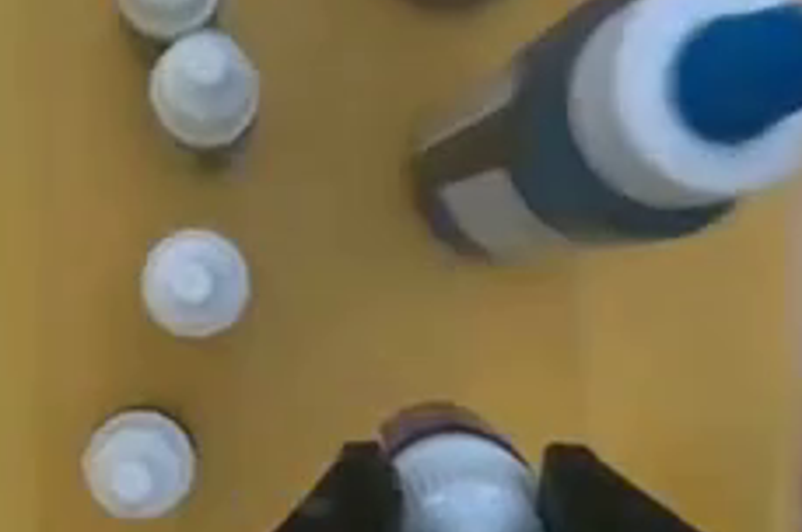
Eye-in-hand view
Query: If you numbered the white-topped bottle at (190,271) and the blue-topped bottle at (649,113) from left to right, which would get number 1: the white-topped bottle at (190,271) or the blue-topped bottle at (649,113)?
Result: the white-topped bottle
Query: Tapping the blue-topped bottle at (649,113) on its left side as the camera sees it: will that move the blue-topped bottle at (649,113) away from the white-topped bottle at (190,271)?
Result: yes
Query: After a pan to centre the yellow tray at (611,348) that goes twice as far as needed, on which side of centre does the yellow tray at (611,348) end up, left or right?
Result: left
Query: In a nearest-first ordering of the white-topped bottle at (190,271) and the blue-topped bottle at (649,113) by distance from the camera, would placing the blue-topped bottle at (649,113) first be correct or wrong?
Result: correct
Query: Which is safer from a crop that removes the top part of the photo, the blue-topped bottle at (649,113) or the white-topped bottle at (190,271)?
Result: the white-topped bottle
